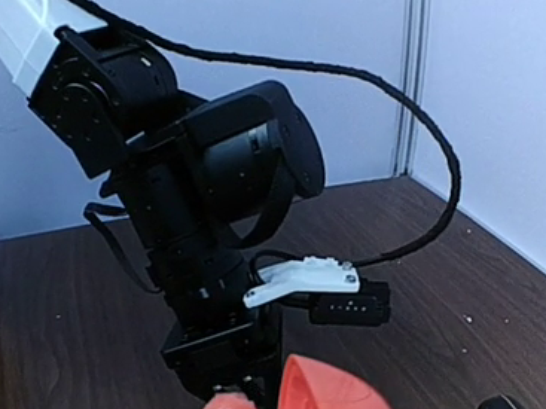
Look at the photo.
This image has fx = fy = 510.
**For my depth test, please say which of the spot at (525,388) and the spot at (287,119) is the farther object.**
the spot at (525,388)

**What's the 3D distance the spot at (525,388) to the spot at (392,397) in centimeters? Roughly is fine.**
14cm

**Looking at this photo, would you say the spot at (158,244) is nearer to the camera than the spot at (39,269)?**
yes

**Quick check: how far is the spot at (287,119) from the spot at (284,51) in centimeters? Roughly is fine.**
52cm

